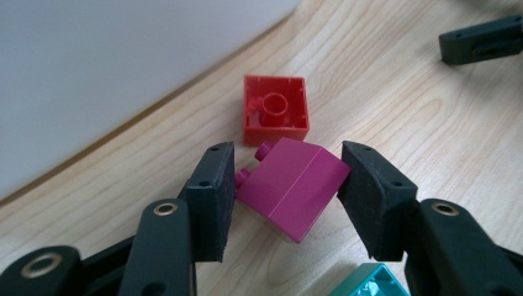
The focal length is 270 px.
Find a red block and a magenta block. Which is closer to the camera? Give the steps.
Red block: pixel (275, 110), depth ≈ 13.4 cm
Magenta block: pixel (292, 185), depth ≈ 8.9 cm
Compare the depths: 8.9 < 13.4
Answer: magenta block
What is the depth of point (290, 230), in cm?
8.7
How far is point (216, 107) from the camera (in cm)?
15.4
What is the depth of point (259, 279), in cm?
12.2
